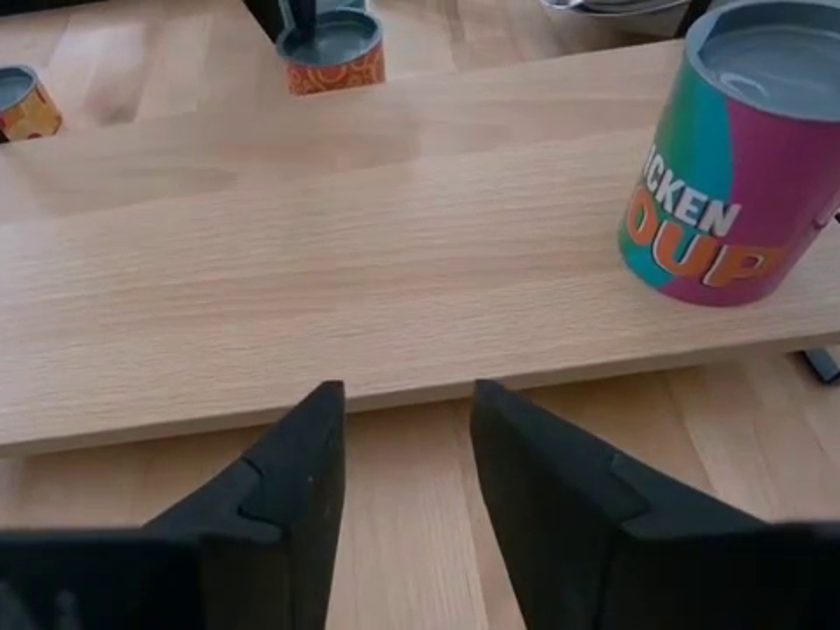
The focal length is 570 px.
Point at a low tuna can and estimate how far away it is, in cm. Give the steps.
Location: (335, 62)
Edge pixels: (284, 57), (380, 42)
Span in the image = √((380 - 284)² + (57 - 42)²) = 97 px
True span ≈ 5.8 cm
Distance from the camera = focal length × true span / span in the image = 570 × 5.8 / 97 = 34.1 cm
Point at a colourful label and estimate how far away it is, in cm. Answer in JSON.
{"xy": [751, 174], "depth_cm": 17.2}
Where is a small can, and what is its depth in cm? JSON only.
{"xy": [797, 93], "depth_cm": 17.0}
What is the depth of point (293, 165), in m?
0.295
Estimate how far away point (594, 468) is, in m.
0.070
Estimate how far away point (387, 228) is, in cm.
26.2
